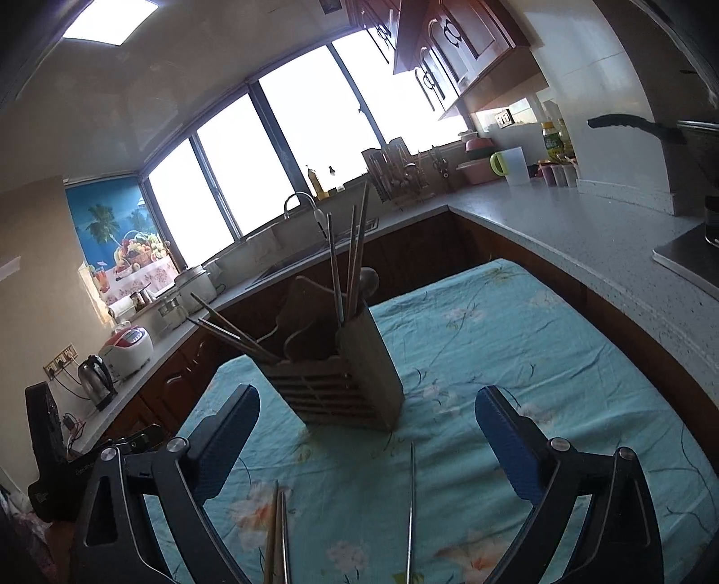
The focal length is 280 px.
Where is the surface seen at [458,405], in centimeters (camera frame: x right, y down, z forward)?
(10.3, 10.8, 28.2)

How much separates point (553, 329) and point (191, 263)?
259.4 centimetres

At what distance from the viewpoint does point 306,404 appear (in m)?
0.33

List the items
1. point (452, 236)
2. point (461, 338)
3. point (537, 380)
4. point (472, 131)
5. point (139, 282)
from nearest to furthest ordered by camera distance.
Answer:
point (537, 380), point (461, 338), point (452, 236), point (472, 131), point (139, 282)

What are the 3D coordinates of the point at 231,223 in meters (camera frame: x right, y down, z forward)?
(-1.068, -0.671, 1.949)

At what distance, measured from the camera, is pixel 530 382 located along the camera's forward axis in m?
0.26

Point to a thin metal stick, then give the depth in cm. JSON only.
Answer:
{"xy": [411, 507], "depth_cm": 19.7}

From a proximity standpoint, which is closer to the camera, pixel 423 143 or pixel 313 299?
pixel 313 299

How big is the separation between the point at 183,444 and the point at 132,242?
7.965 feet

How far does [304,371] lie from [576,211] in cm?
63.6

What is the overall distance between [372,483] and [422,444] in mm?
66

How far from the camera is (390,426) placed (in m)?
0.29

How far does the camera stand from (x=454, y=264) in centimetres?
124.5

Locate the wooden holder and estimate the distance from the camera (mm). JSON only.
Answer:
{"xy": [341, 373], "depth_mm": 267}

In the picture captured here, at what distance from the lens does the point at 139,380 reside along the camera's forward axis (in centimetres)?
86.2

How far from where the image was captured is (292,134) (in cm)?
166.5

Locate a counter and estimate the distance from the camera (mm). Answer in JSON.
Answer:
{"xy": [584, 234], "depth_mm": 365}

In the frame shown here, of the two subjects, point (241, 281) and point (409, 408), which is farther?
point (241, 281)

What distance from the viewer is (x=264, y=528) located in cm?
21.8

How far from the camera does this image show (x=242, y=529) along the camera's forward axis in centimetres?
21.9
